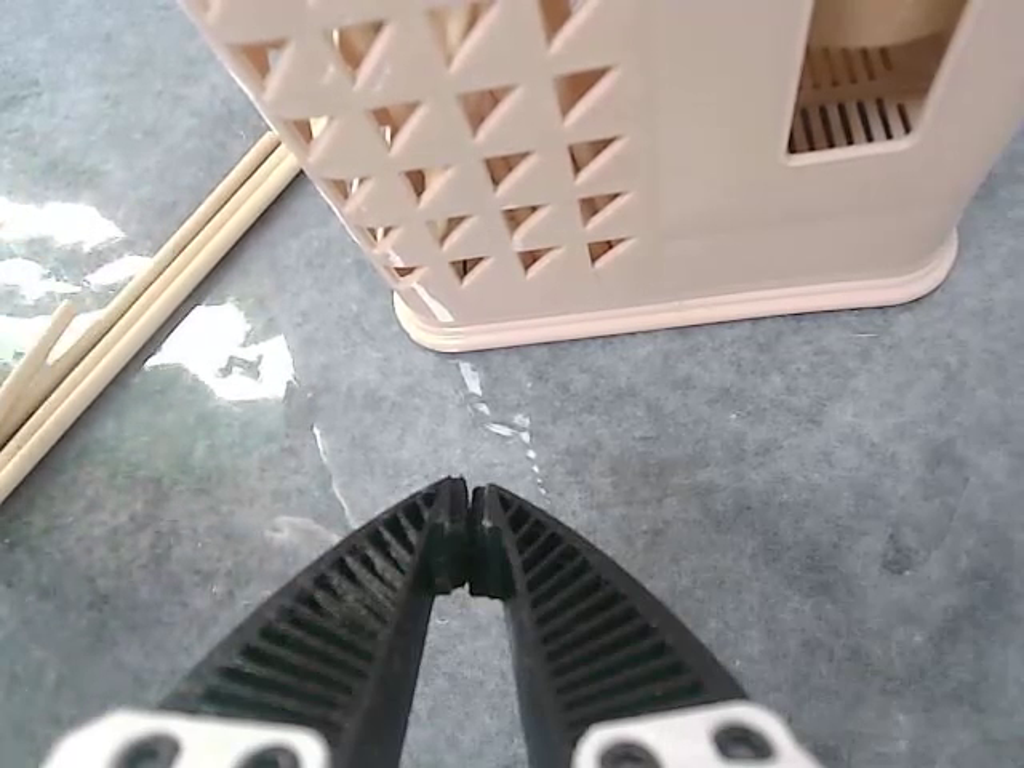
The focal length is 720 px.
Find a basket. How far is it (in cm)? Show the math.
Location: (690, 208)
Opposite edges: (309, 176), (984, 176)
Size in the image = 984 - 309 = 675 px
Physical size ≈ 13.0 cm
Distance from the camera = focal length · physical size / size in the image = 720 · 13.0 / 675 = 13.9 cm
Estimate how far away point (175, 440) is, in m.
0.204
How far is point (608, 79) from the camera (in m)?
0.114
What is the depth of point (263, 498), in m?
0.191
